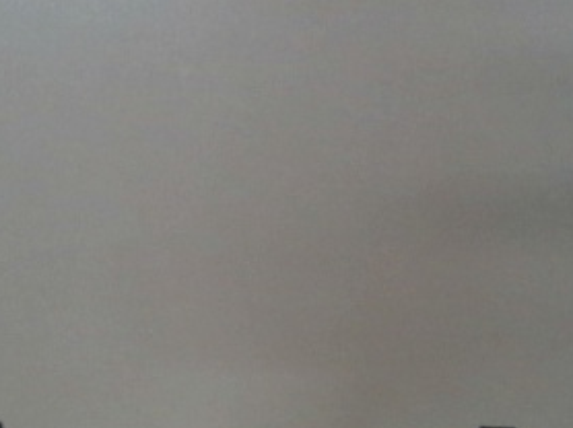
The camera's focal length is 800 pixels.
camera-to-point at <553, 77> distance: 59.2 centimeters
range to the point at <7, 198>: 63.7 centimeters
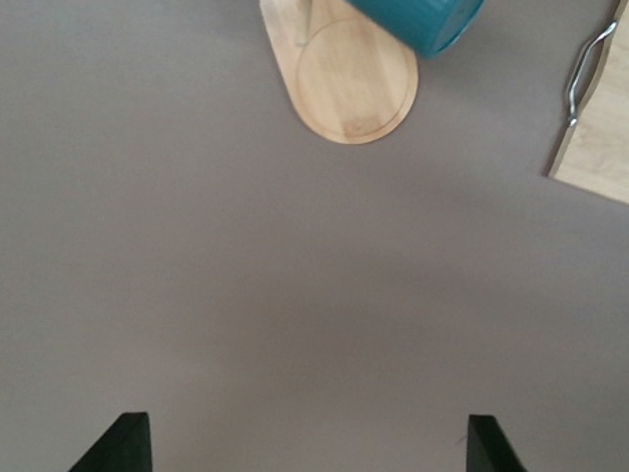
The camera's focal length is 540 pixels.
camera-to-point at <198, 46> distance: 56.6 centimeters
range to the point at <377, 61>: 56.8 centimeters
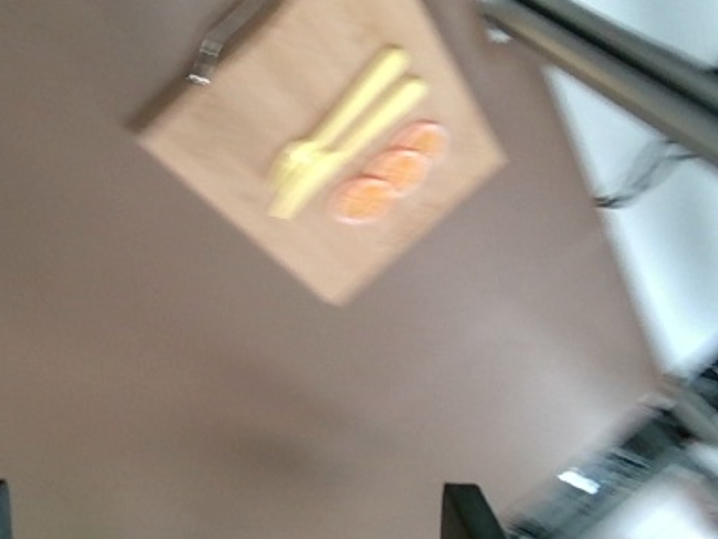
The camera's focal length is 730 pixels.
camera-to-point at <306, 372> distance: 88.8 centimeters
range to the point at <42, 274>: 59.0 centimeters
